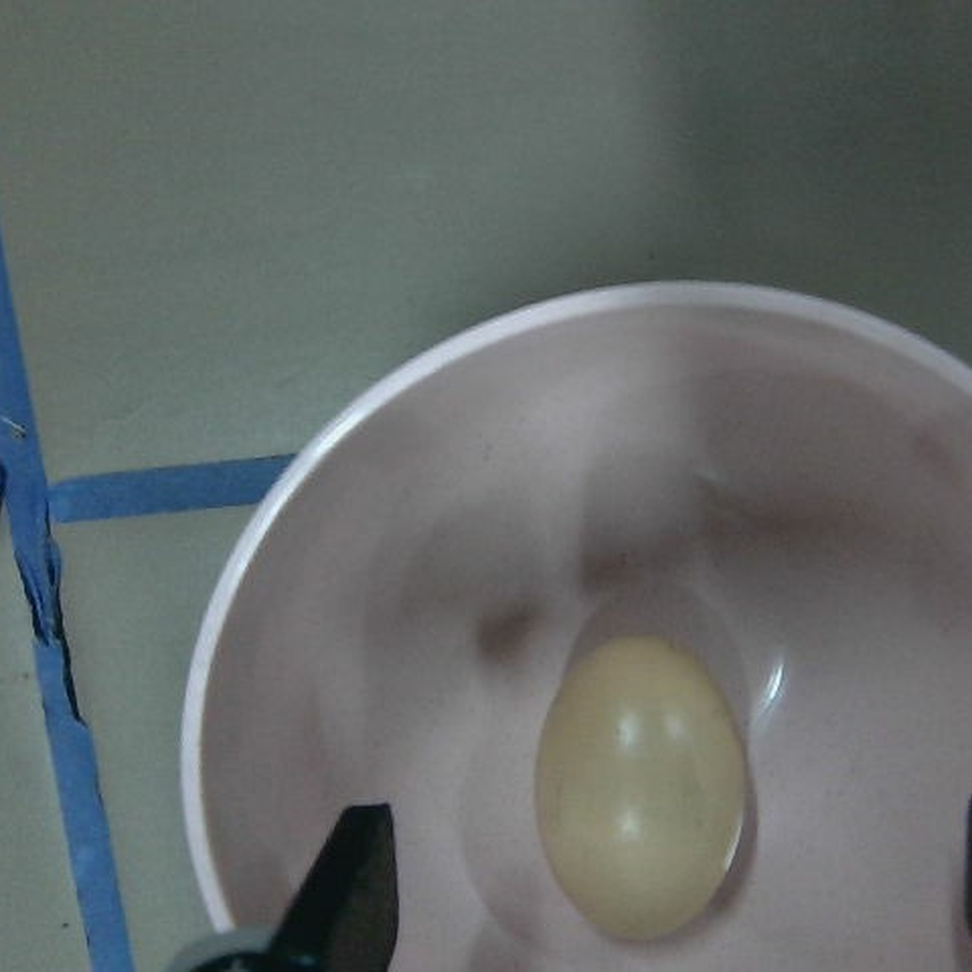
Moving sideways, through which edge could the bowl at 754,476 leave the frame after the shorter trip: left or right? Answer: Right
To move the bowl at 754,476 toward the frame edge it is already nearest, should the wrist yaw left or right? Answer: Left
If the camera turned away from the egg at 638,788 by mistake, from which edge of the view would the egg at 638,788 leave, left or right? Answer: Right
